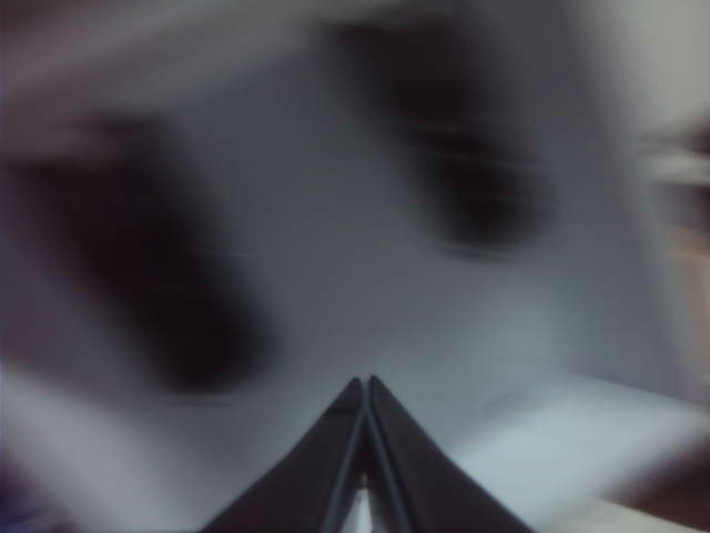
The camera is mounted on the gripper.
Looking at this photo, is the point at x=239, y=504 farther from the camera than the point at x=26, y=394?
no

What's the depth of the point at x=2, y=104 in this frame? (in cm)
11.9 centimeters

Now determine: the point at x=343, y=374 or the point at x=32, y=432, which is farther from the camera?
the point at x=343, y=374

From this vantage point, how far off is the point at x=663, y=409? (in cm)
23.3 centimeters

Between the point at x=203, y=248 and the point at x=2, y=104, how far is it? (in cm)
6.2 centimeters

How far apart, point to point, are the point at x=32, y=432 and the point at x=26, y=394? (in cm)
1.3 centimeters

